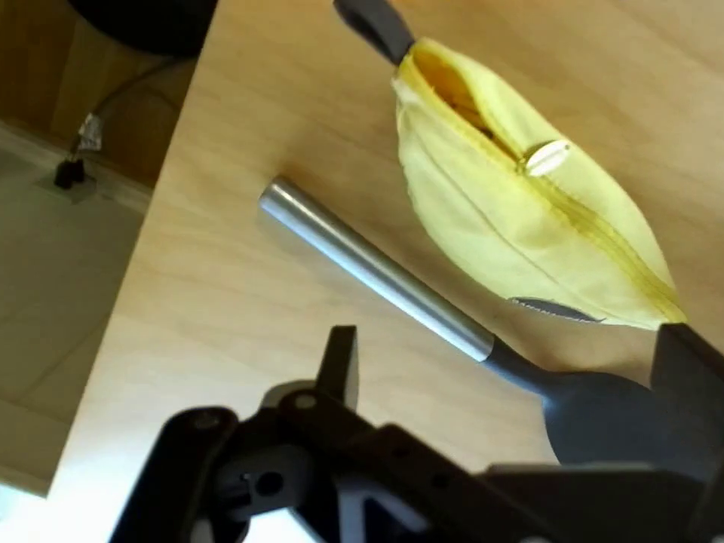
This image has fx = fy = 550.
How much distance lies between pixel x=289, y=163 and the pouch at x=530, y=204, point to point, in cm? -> approximately 13.2 centimeters
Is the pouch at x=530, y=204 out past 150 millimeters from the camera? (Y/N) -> Y
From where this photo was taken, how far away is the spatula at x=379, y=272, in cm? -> approximately 30.4 centimeters
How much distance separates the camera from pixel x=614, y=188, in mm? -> approximately 271 millimeters
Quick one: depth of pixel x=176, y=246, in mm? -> approximately 333 millimeters
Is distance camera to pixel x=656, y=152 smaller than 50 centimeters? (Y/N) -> Y
